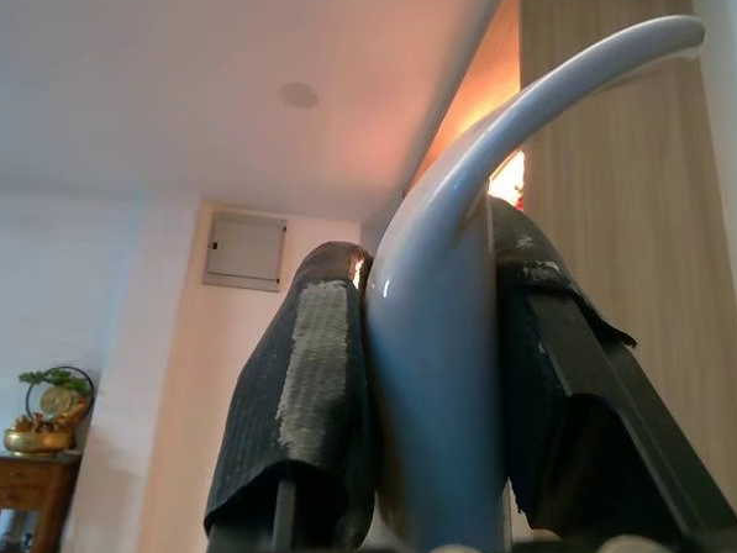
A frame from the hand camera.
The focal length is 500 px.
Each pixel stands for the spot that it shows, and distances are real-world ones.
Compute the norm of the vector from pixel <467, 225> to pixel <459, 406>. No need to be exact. ~1 inch
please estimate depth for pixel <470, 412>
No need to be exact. ~3 inches
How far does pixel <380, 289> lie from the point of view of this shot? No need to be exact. ~3 inches
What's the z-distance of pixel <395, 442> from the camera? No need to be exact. ~3 inches
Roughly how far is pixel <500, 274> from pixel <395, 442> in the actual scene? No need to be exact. ~1 inch
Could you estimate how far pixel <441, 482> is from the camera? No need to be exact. ~3 inches
